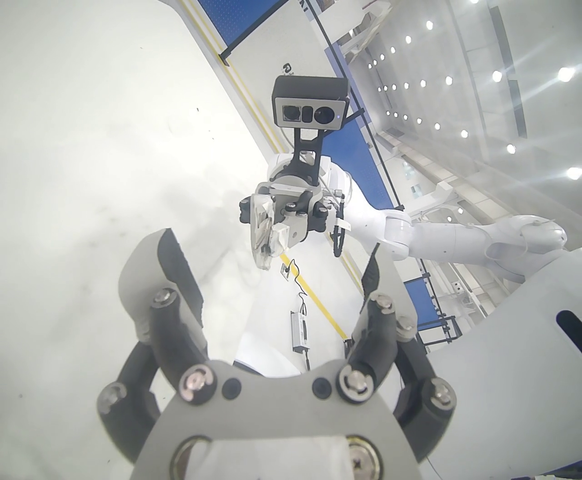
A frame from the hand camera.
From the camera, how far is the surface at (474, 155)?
about 15.9 feet
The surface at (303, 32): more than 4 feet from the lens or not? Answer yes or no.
yes
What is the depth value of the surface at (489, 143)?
about 14.3 feet
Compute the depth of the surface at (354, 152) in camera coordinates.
about 9.1 feet
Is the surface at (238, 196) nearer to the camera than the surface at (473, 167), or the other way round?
the surface at (238, 196)
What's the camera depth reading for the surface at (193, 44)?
about 1.7 feet
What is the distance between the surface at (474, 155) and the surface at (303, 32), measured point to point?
about 16.7 feet
